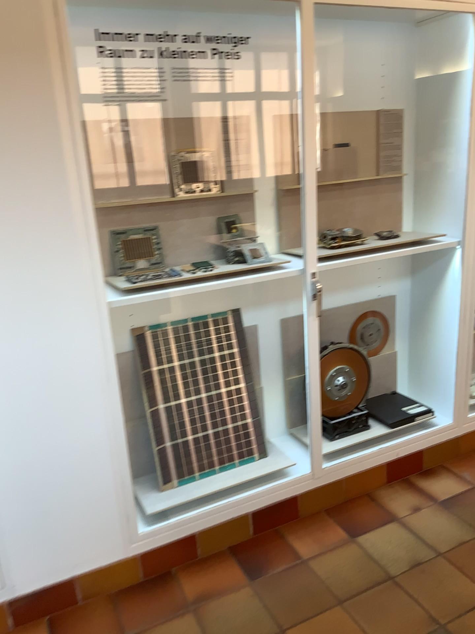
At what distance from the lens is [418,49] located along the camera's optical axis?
2561 millimetres

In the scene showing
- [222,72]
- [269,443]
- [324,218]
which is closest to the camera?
[222,72]

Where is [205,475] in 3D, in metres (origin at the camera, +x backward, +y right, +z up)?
(-2.37, -0.14, -0.74)

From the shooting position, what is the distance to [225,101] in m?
2.23

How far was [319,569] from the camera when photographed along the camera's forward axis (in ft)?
6.90

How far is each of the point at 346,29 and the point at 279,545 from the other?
232cm

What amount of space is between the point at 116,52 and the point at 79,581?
2017mm

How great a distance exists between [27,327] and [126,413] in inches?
29.3

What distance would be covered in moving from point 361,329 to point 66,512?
1.67 metres

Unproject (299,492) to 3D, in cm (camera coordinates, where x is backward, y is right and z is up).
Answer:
(-240, 29, -83)

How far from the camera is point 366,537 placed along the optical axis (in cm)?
226

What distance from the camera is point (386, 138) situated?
2.64m

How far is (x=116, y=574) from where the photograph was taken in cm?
206

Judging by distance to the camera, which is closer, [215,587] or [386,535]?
[215,587]

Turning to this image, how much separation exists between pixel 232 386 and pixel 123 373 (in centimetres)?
51

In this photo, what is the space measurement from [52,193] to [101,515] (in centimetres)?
119

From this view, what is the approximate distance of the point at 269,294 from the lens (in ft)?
8.49

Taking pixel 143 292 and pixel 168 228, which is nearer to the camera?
pixel 143 292

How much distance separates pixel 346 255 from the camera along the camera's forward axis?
2.30 meters

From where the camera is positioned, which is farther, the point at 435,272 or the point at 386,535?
the point at 435,272

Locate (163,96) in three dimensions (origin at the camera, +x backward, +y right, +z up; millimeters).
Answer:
(-2117, -294, 857)

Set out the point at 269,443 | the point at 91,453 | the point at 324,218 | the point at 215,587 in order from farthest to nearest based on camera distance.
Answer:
the point at 269,443 > the point at 324,218 > the point at 215,587 > the point at 91,453

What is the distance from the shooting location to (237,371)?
2471 millimetres
